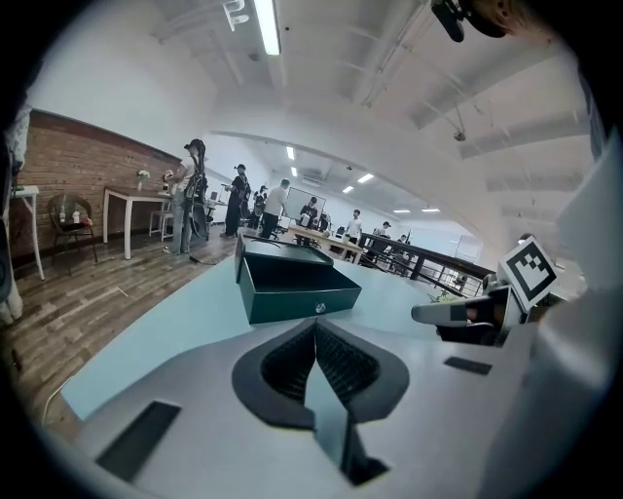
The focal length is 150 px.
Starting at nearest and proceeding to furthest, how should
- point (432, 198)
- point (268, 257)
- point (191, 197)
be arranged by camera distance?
point (268, 257) → point (191, 197) → point (432, 198)

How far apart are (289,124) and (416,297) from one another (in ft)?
9.955

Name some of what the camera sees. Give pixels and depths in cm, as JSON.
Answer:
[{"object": "small silvery knob", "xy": [318, 309], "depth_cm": 23.9}]

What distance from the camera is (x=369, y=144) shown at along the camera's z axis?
226.3 centimetres

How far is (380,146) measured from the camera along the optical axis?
2.271 metres

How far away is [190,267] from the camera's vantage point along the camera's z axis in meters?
1.493

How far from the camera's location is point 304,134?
219.5cm

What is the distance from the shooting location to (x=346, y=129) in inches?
86.42

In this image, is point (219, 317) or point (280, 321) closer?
point (219, 317)

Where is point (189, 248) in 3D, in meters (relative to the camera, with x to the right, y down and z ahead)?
(-1.979, -0.008, 1.961)

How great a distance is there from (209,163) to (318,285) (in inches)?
150.47

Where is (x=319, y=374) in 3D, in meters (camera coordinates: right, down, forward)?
(0.009, 0.151, 0.144)

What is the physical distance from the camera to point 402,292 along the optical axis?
0.561 metres

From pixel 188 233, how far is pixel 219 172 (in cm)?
227.0

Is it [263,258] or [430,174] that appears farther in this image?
[430,174]

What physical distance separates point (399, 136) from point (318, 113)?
1620mm

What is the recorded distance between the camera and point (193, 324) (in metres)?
0.150

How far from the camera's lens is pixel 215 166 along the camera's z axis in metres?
2.873
